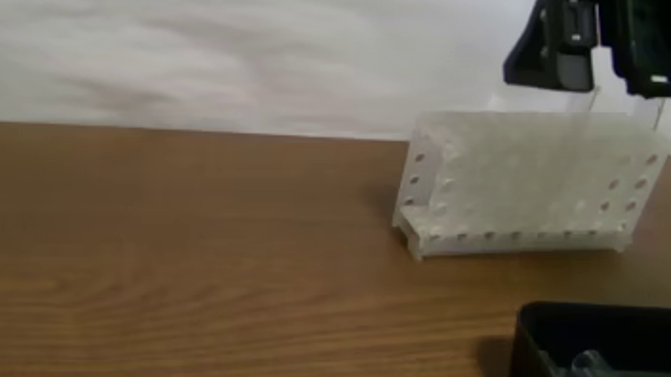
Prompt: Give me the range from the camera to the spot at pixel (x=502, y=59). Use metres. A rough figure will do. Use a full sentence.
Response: The camera is separated from the spot at pixel (x=502, y=59) by 0.64 m.

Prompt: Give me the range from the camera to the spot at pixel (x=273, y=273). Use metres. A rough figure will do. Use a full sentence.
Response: The camera is separated from the spot at pixel (x=273, y=273) by 0.43 m.

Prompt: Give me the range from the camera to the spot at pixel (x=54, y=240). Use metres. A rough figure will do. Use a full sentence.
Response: The camera is separated from the spot at pixel (x=54, y=240) by 0.42 m.

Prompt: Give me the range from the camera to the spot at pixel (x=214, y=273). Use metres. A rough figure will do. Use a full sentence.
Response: The camera is separated from the spot at pixel (x=214, y=273) by 0.42 m.

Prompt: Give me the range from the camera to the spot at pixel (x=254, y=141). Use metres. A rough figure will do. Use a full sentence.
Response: The camera is separated from the spot at pixel (x=254, y=141) by 0.62 m.

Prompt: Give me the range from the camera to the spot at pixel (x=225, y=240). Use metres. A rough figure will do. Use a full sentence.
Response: The camera is separated from the spot at pixel (x=225, y=240) by 0.46 m.

